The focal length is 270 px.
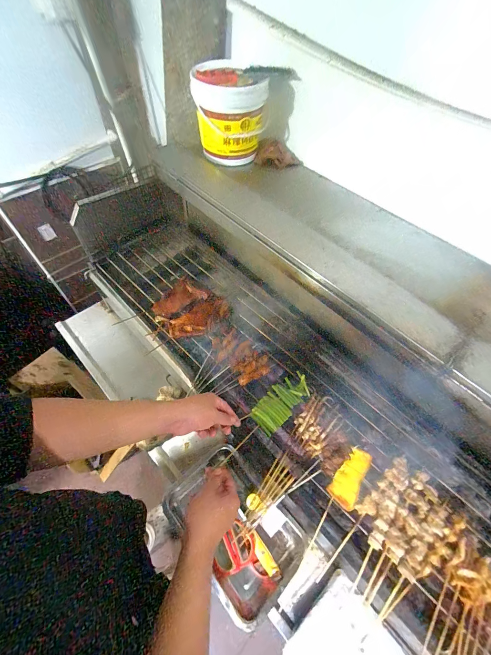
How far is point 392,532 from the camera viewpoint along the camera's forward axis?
0.505 metres

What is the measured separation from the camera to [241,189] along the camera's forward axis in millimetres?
951

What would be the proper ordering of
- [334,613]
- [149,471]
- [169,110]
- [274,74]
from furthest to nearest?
[149,471], [169,110], [274,74], [334,613]

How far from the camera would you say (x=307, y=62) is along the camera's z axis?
73.2 centimetres

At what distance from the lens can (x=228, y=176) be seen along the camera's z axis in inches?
35.85

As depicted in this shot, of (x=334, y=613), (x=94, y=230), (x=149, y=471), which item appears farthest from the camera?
(x=149, y=471)

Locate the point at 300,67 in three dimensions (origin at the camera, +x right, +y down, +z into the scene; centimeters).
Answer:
(14.7, -70.0, 73.9)

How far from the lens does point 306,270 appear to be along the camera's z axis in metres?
0.588

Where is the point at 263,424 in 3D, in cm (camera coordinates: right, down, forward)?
(3.9, 20.9, 59.5)

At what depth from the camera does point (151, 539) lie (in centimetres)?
113.5

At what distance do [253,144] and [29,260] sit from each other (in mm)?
1129

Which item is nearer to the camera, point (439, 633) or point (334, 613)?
point (439, 633)

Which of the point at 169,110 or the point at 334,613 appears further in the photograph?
the point at 169,110

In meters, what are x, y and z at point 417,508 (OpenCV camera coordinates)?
(0.333, 0.351, 0.530)

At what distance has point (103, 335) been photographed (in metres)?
1.070

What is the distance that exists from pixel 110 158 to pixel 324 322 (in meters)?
1.242

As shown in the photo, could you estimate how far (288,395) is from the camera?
618mm

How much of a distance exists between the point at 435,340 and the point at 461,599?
43.8cm

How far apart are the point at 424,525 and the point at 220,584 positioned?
0.444 metres

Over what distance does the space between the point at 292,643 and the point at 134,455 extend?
3.205ft

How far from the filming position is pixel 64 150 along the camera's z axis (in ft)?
3.727

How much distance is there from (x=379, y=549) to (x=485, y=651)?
0.601 ft

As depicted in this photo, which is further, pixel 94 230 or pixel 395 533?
pixel 94 230
